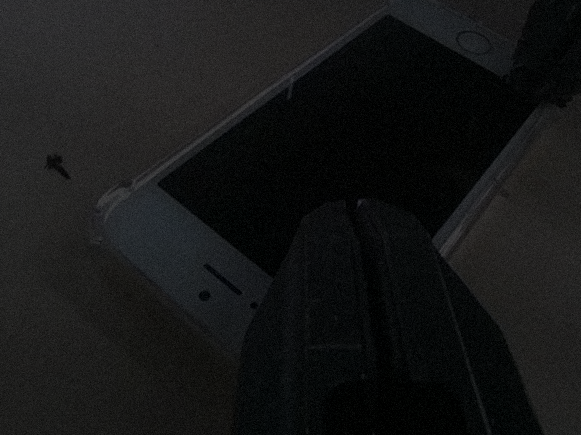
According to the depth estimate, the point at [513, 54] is 0.149 metres from the camera.
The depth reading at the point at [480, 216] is 0.121 metres.
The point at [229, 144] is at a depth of 0.124 metres.
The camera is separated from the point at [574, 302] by 0.109 metres.
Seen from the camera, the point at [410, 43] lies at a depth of 0.150 metres.
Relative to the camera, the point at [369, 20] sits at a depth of 0.155 metres.
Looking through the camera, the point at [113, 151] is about 0.123 metres away.
